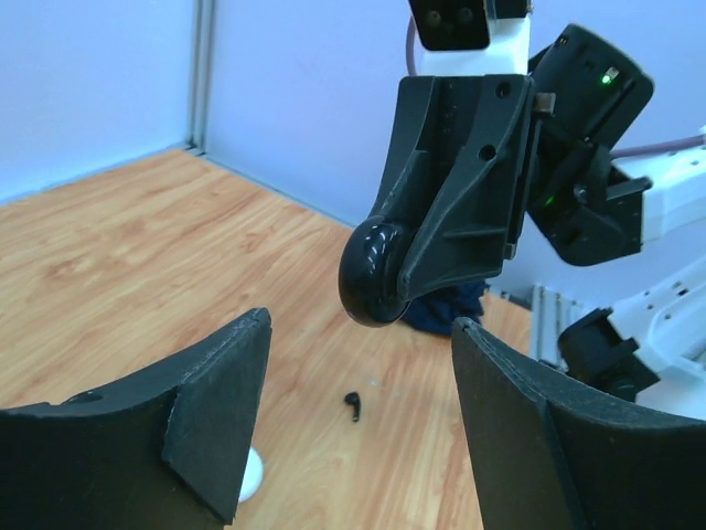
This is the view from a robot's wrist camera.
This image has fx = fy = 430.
Is the surface at (321,415) nearer the camera than the surface at (230,490), or is it the reverse?
Answer:
The surface at (230,490)
What's the z-distance of the surface at (222,86) from the camera?
Answer:
32.6 inches
How far is the surface at (230,490) to the surface at (321,415)?
Answer:
13.4 inches
Checking: how far is the surface at (595,409) from my camera right now?
Answer:
2.8 inches
Checking: how far is the surface at (460,35) from my camera right now?
Answer:
9.1 inches
What is the depth value of the surface at (107,113)?
Answer:
26.8 inches
What's the depth to the surface at (545,287)?
Answer:
30.7 inches
Distance of the surface at (595,409) relative to the surface at (545,287)?
Answer:
30.2 inches
